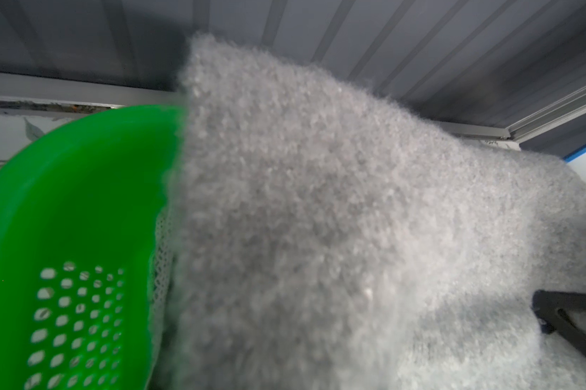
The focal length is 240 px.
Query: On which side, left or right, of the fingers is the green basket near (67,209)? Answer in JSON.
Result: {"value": "left"}
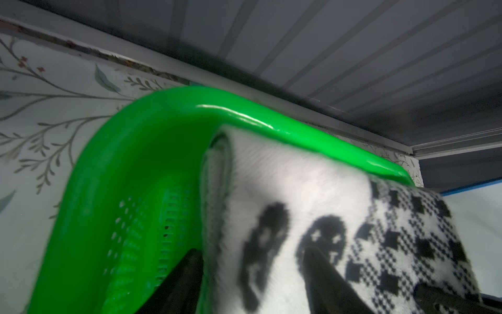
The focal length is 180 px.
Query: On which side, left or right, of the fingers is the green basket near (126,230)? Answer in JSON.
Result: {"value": "left"}
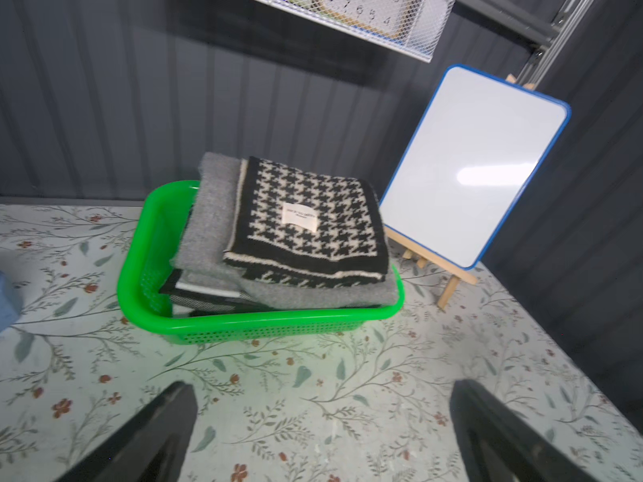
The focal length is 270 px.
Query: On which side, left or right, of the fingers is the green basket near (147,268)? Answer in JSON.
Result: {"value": "left"}
